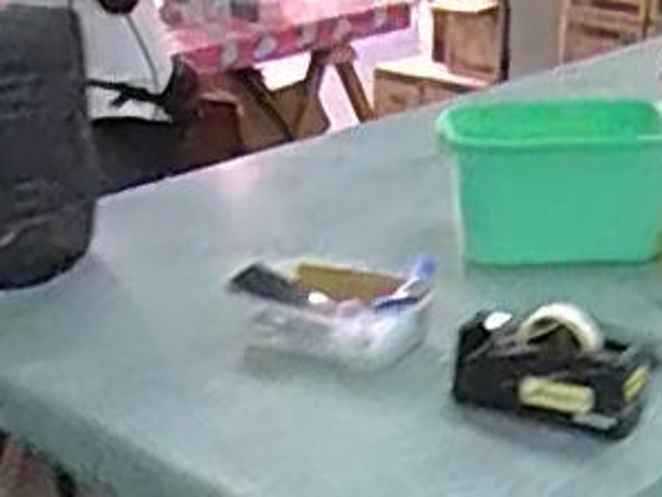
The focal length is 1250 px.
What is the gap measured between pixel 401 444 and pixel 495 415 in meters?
0.11

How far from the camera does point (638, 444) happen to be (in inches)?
49.87

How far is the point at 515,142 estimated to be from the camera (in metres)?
1.79

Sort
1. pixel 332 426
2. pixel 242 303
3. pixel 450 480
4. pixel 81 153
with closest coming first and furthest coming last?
pixel 450 480
pixel 332 426
pixel 242 303
pixel 81 153

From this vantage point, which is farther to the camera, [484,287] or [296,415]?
[484,287]

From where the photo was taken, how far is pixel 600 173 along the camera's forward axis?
5.771ft

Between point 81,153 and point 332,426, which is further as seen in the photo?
point 81,153

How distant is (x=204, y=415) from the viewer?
1.45 meters

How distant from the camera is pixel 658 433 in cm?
128.7

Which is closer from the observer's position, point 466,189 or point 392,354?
point 392,354

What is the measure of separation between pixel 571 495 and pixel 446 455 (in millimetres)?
133

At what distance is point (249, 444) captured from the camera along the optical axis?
1.36 meters

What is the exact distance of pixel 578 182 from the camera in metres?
1.76

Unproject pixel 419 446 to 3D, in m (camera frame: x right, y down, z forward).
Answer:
(0.091, 0.204, 1.279)

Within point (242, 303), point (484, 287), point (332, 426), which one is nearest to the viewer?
point (332, 426)

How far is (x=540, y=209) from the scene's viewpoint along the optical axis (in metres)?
1.75

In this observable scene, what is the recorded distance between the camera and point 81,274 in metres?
1.72

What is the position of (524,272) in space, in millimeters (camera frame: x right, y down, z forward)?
(269, 33, 1735)

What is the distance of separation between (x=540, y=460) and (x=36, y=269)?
0.83 m

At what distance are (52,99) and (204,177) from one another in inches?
11.72

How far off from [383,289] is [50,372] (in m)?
0.42

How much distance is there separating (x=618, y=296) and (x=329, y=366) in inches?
19.00

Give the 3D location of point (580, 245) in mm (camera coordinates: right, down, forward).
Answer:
(346, -5, 1728)
